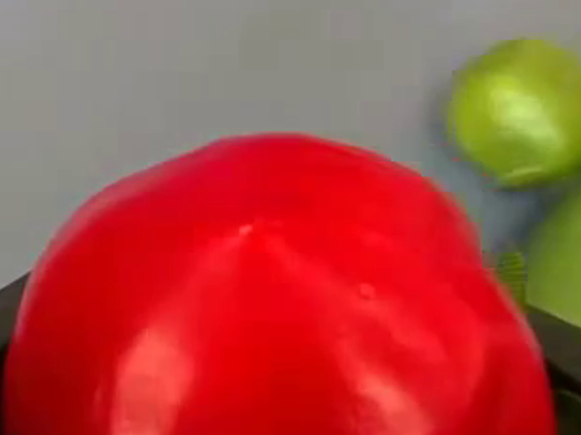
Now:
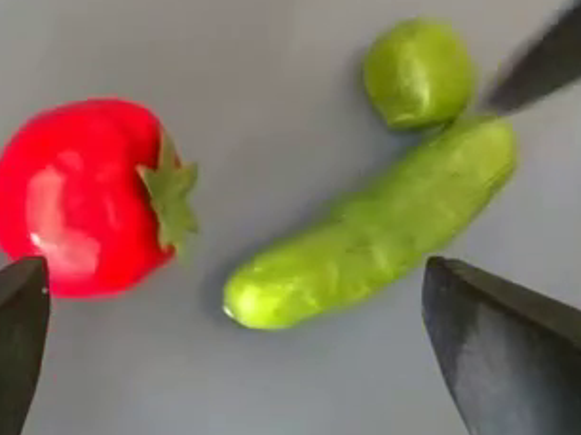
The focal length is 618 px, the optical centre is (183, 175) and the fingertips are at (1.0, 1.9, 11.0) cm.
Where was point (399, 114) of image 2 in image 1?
[516, 169]
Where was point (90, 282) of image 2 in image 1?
out of view
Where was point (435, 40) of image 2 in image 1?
[541, 65]
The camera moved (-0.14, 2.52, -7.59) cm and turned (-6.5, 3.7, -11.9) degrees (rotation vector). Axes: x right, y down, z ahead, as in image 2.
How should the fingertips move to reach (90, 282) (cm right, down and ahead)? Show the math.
Same point in image 1: out of view, so can't triangulate
Depth by eye: about 18.5 cm
Right of the camera = (x - centre x) * depth / focal length = (90 - 183) * 18.5 / 618 = -2.8 cm
Down from the camera = (y - centre y) * depth / focal length = (282 - 175) * 18.5 / 618 = 3.2 cm
From the fingertips = (right, down, depth) - fingertips = (-2.8, 3.2, 18.5) - (1.0, 1.9, 11.0) = (-3.8, 1.3, 7.5) cm
Between the fingers? no
